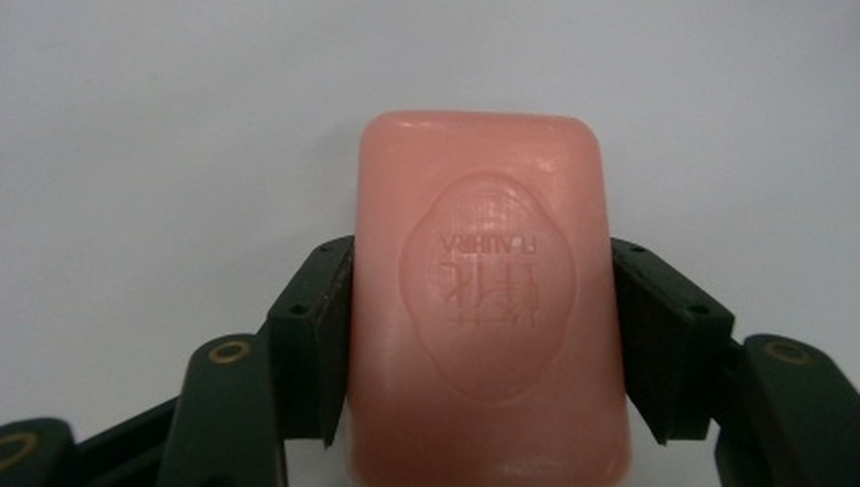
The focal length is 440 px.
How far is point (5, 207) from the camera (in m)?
0.112
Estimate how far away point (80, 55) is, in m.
0.124
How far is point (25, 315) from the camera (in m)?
0.106
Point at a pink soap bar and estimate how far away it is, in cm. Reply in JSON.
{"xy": [487, 404], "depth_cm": 7.4}
